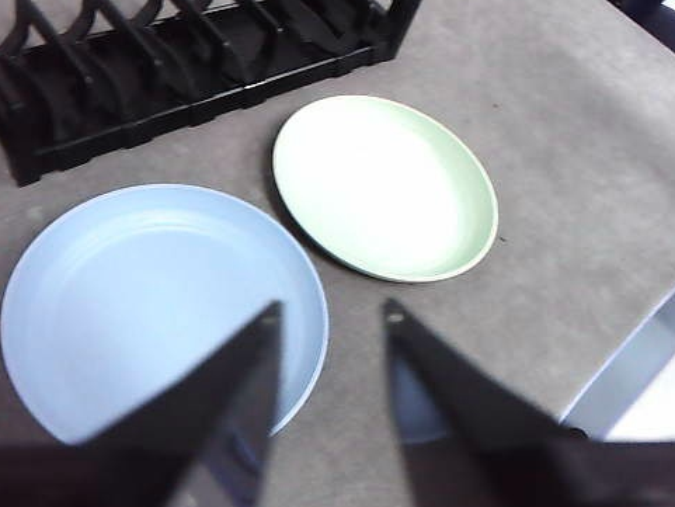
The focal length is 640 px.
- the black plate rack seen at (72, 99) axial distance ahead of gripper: 378 mm
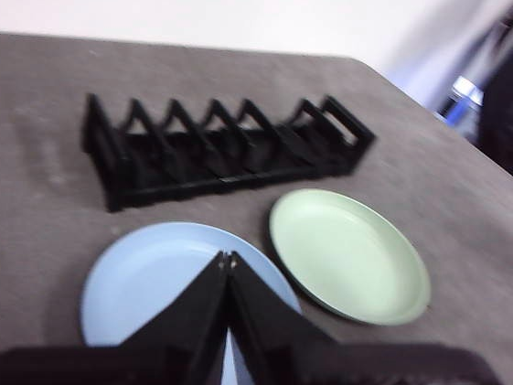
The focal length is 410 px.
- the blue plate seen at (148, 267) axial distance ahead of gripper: 246 mm
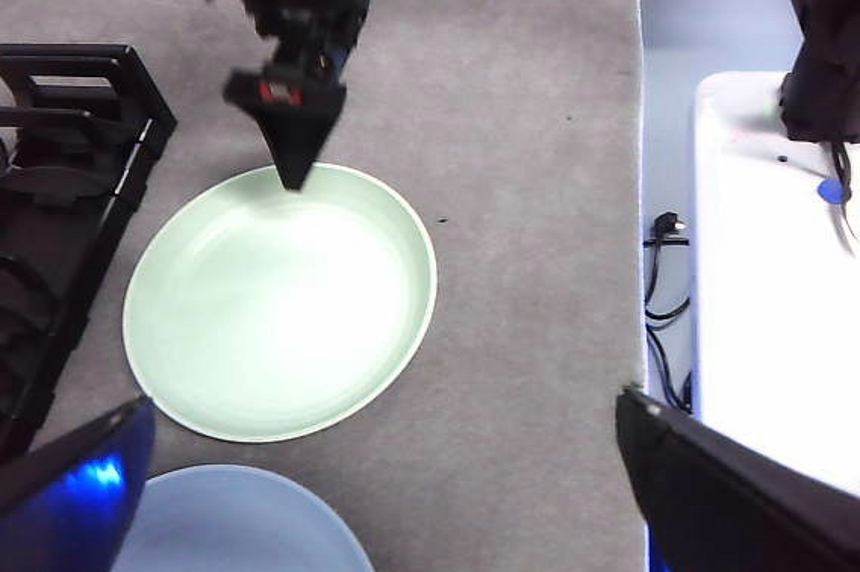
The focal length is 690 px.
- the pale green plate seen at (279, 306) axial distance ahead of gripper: 311 mm
